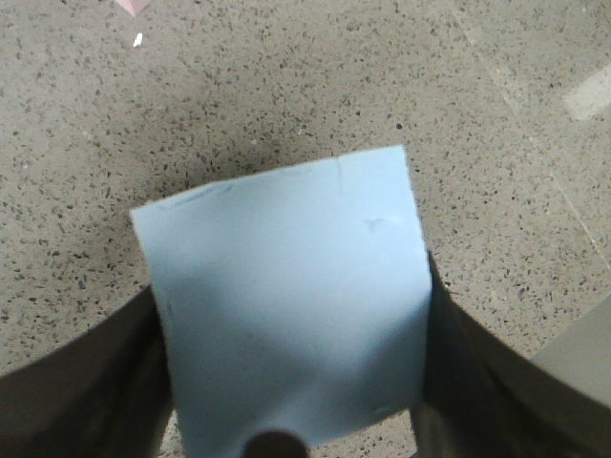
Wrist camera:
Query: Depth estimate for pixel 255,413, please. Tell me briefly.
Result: The distance between the lens and pixel 255,413 is 0.096m.
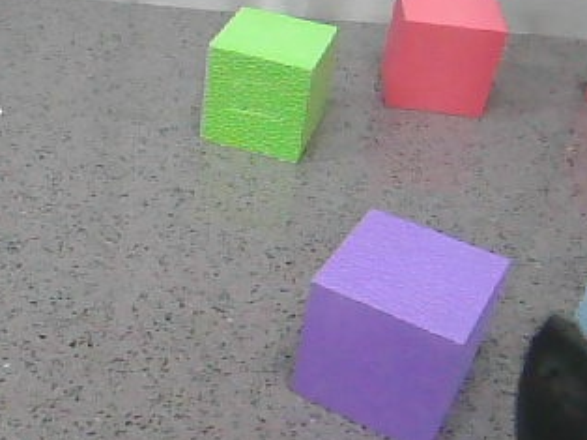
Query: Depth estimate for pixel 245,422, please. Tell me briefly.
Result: The distance between the lens and pixel 245,422 is 0.363m.
